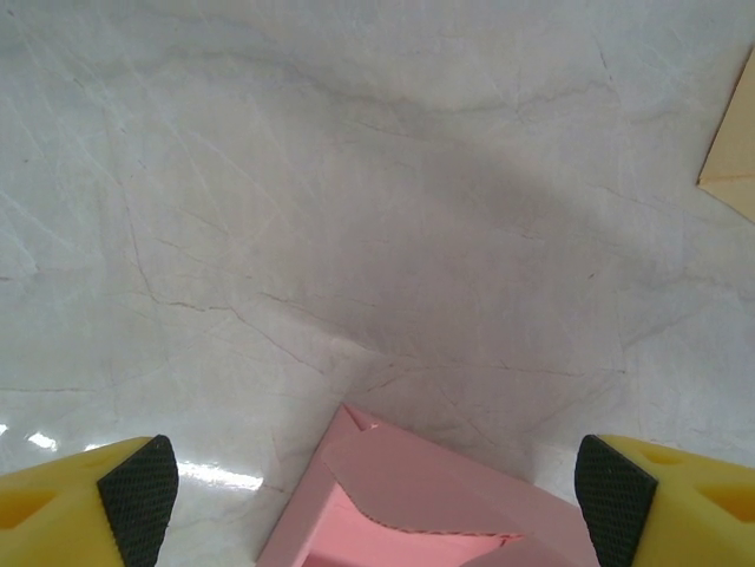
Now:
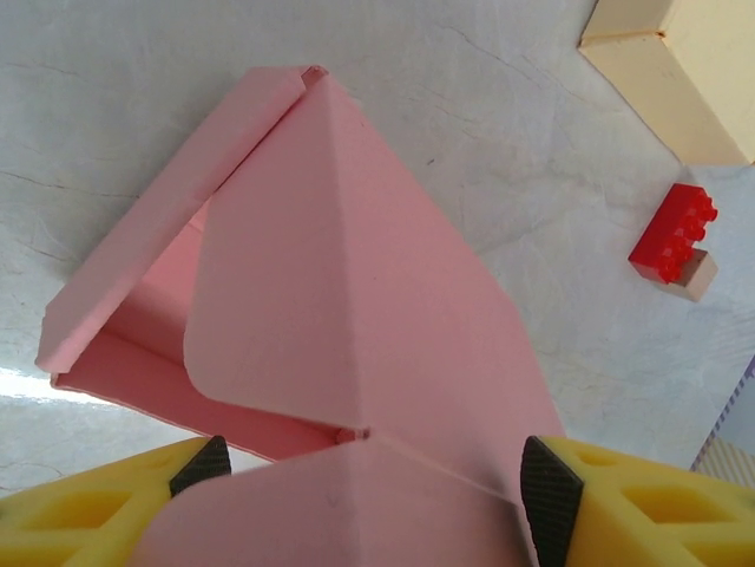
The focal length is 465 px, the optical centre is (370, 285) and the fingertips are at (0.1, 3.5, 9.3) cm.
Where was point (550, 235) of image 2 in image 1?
[691, 327]
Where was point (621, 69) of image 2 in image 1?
[737, 197]
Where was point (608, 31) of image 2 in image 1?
[721, 173]
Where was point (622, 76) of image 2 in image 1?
[738, 201]
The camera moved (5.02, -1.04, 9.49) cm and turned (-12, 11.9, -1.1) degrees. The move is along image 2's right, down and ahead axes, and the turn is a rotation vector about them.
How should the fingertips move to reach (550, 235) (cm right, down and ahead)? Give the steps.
In image 1: (691, 327)
Lens distortion: small, but the point shifts too little to triangulate reliably
Estimated depth: about 27.5 cm
Right of the camera = (x - centre x) * depth / focal length = (550 - 370) * 27.5 / 465 = 10.6 cm
Down from the camera = (y - centre y) * depth / focal length = (235 - 285) * 27.5 / 465 = -3.0 cm
Offset = (right, down, depth) - fingertips = (10.6, -3.0, 27.5) - (0.1, 3.5, 9.3) = (10.5, -6.5, 18.2) cm
Between the fingers? no
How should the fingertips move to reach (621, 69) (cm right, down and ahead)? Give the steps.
In image 1: (737, 197)
Lens distortion: small
Corrected for the turn = (737, 197) rotated by (12, -11.9, 1.1) degrees = (618, 115)
Shift in y = 115 - 69 = 46 px
Pixels from centre = 115 - 285 = -170 px
Depth = (focal length * move down - pixels from centre * move ahead) / shift = (465 * (-1.04) - (-170) * 9.49) / 46 = (-483.6 - (-1613.3)) / 46 = 1129.7 / 46 = 24.6 cm
Right of the camera: about 13.4 cm
Down from the camera: about -11.6 cm
Offset = (right, down, depth) - fingertips = (13.4, -11.6, 24.6) - (0.1, 3.5, 9.3) = (13.3, -15.1, 15.3) cm
Between the fingers? no
